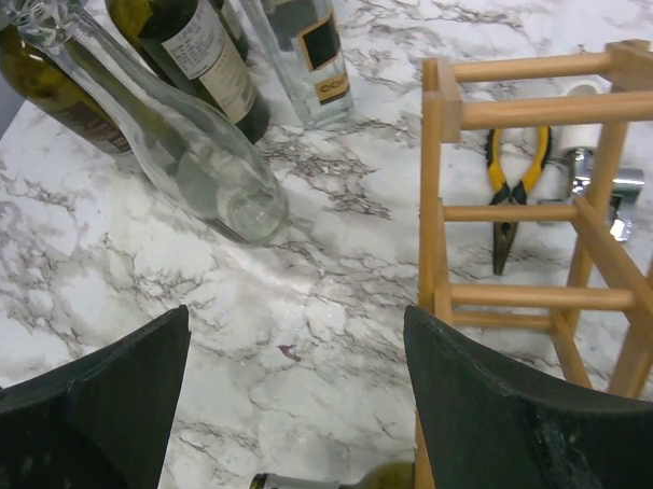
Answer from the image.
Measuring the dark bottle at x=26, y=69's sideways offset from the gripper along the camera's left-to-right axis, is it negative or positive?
Negative
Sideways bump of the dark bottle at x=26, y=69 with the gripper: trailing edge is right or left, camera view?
Right
